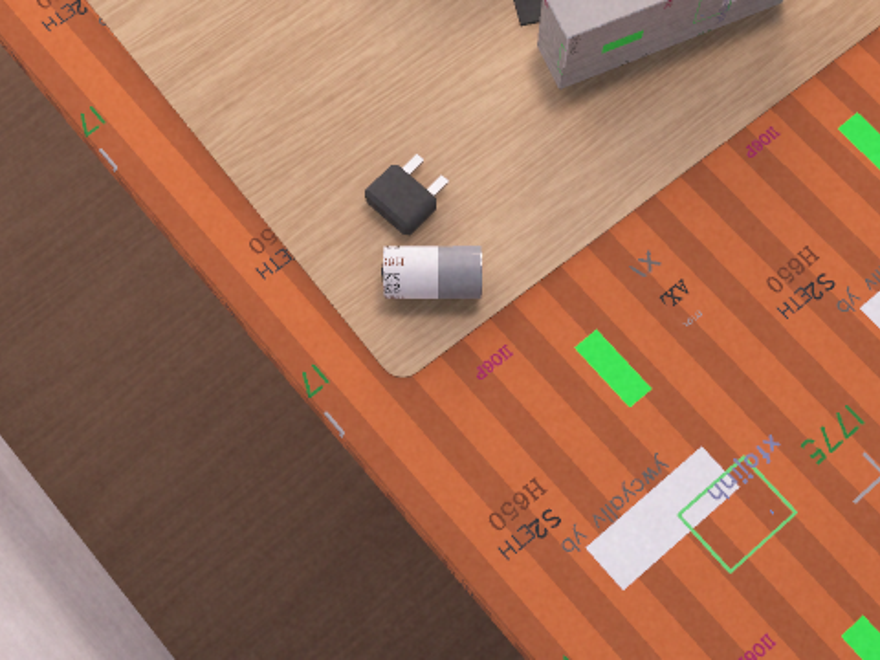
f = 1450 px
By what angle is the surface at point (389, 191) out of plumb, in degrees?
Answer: About 89 degrees.
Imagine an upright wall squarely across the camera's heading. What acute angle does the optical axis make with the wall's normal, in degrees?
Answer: About 71 degrees.
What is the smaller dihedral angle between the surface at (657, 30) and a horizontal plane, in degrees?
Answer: About 90 degrees.
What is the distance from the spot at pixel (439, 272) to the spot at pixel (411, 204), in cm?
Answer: About 6 cm.
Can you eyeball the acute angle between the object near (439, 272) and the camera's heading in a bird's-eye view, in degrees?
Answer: About 89 degrees.
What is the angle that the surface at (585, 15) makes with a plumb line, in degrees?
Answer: About 90 degrees.
